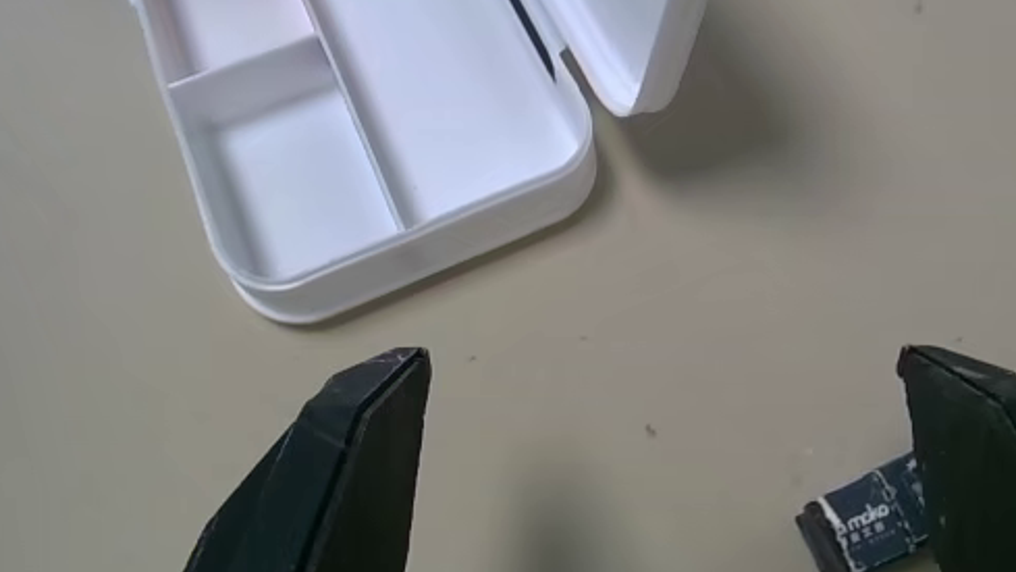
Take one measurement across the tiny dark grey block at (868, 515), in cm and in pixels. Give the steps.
Real size ≈ 1.5 cm
Edge pixels: (851, 483), (892, 562)
Size in the image = √((892 − 851)² + (562 − 483)²) = 89 px
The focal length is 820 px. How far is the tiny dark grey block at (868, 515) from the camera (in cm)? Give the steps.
Depth = focal length × real size / size in the image = 820 × 1.5 / 89 = 13.8 cm
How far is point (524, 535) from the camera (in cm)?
16.1
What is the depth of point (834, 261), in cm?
18.3
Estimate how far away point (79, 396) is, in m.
0.175
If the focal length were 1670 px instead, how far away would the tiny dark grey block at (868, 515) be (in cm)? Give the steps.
Depth = focal length × real size / size in the image = 1670 × 1.5 / 89 = 28.1 cm
